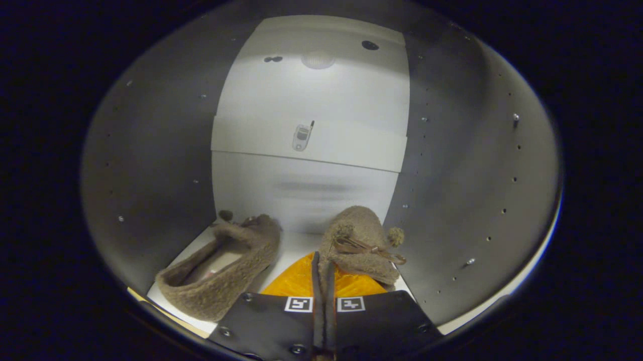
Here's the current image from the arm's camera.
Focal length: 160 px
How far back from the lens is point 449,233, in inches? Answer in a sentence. The camera's distance to point 449,233 comes out to 5.7 inches.
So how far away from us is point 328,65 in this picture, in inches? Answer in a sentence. The distance from the camera to point 328,65 is 8.5 inches.
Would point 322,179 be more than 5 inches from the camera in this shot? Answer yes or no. yes
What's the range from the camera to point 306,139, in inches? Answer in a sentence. The camera is separated from point 306,139 by 10.1 inches.
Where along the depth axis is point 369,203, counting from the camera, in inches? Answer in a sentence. Relative to the camera, point 369,203 sits at a depth of 11.9 inches.
